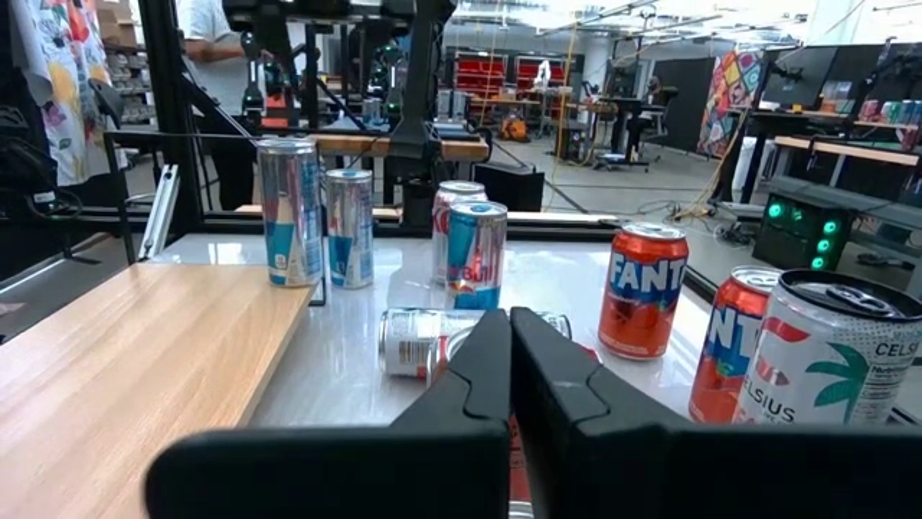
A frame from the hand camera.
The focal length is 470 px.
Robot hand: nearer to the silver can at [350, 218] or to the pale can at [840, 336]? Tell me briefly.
It's the pale can that's closer.
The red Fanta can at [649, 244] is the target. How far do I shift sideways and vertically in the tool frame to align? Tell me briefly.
Go 15.4 cm to the right and 7.6 cm down.
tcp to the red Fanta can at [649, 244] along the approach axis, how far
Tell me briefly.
Close to 29.4 cm.
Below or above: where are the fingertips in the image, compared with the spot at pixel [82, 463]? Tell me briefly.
In the image, the fingertips are above the spot at pixel [82, 463].
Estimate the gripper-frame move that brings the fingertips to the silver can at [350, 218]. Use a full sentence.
Go 13.5 cm to the left, 8.8 cm down and 41.8 cm forward.
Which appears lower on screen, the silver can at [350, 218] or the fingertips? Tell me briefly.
The fingertips are lower in the photo.
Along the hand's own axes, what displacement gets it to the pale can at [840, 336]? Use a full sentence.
Move the gripper 15.1 cm to the right, 4.5 cm down and 7.9 cm forward.
